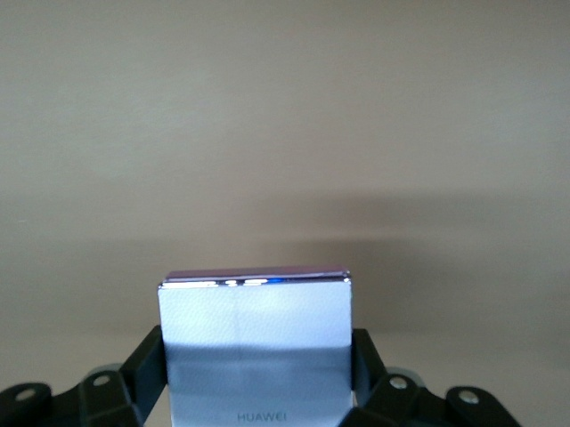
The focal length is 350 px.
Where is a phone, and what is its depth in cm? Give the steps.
Location: (256, 337)
Endpoints: (165, 349), (350, 346)
Apparent size = √((350 − 165)² + (349 − 346)²) = 185 px
Actual size ≈ 7.3 cm
Distance = focal length × actual size / apparent size = 350 × 7.3 / 185 = 13.8 cm
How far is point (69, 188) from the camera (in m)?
0.312
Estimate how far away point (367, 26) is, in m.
0.288
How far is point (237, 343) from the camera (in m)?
0.134
